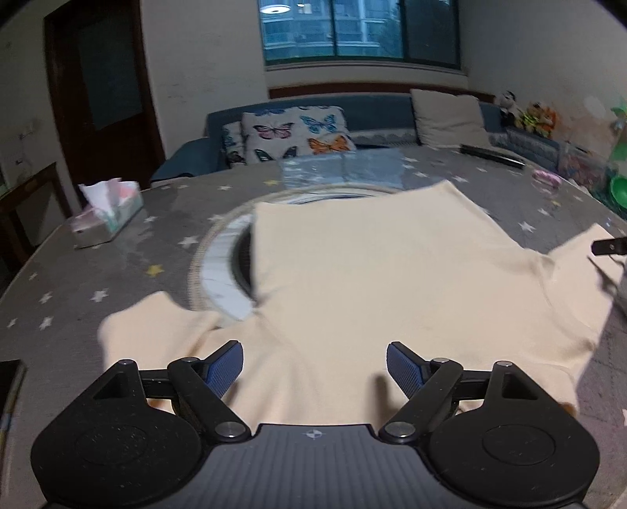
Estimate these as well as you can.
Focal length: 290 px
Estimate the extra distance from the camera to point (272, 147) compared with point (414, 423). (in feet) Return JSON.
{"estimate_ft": 4.4}
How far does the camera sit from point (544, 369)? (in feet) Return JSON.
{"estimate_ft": 0.5}
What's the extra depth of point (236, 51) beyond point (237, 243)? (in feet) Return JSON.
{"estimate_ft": 3.6}
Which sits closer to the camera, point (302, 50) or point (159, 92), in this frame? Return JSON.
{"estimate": "point (159, 92)"}
